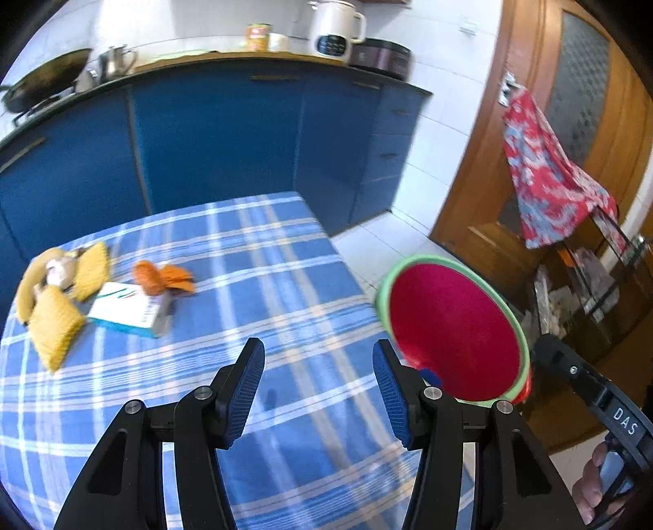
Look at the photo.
nearer to lens (the surface at (308, 147) / the surface at (367, 240)) = The surface at (308, 147)
lens-to-surface at (474, 114) distance = 0.831 m
depth of the surface at (111, 308) = 0.192 m
Euclidean distance the surface at (331, 375) to the surface at (308, 147) = 0.749 m
lens-to-surface at (455, 208) distance = 1.135 m
line length the surface at (111, 308) to the surface at (351, 481) = 0.274 m
distance camera to the surface at (351, 481) = 0.145 m
